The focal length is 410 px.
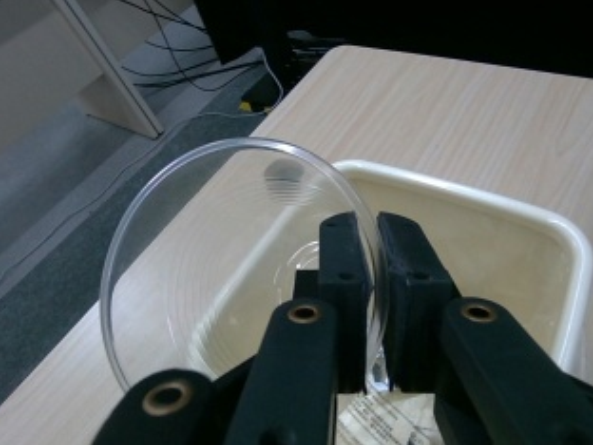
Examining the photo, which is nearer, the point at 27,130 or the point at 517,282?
the point at 517,282

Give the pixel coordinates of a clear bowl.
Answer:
[219,250]

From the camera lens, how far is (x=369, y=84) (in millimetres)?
536

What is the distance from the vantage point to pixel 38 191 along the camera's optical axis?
174.7 cm

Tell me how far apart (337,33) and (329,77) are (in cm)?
97.8

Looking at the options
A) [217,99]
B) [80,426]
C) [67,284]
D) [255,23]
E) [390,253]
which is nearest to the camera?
[390,253]

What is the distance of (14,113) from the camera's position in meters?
1.393

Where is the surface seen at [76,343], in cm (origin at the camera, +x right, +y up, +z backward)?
(-21.4, -11.8, -42.2)

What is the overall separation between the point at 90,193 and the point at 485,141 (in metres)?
1.565

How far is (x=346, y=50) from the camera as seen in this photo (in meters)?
0.596

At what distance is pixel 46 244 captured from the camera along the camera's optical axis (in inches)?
60.37

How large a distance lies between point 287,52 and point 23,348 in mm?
1308

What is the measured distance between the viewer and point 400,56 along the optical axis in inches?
21.78

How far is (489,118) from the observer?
0.444m

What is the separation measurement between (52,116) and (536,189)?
7.458ft

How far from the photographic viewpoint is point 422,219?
0.254 meters

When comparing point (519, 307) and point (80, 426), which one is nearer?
point (519, 307)

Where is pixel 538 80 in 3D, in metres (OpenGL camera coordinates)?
(0.284, 0.166, -0.455)
